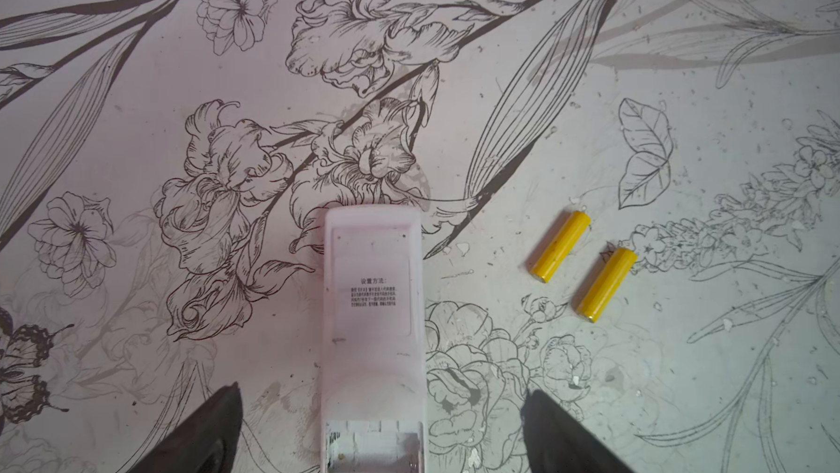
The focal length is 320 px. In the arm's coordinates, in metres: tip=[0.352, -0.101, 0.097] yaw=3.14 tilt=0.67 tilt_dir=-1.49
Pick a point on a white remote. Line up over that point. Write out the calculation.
White remote: at (372, 343)
Where the gripper would land: (385, 361)
Error right in the picture ≈ -0.007 m
Error up in the picture ≈ 0.009 m
Picture right, in the arm's axes = (cos(yaw), sin(yaw)) = (cos(3.14), sin(3.14)) = (-1.000, 0.002)
Picture up, in the arm's axes = (-sin(yaw), cos(yaw)) = (-0.002, -1.000)
Move = error right * picture right + error up * picture up = -0.007 * (-1.000, 0.002) + 0.009 * (-0.002, -1.000) = (0.007, -0.009) m
New position = tip + move = (0.352, -0.101) + (0.007, -0.009) = (0.359, -0.110) m
Distance to move = sqrt(0.007^2 + (-0.009)^2) = 0.011 m
Lined up to begin with (within 0.02 m)? 0.011 < 0.02, so yes
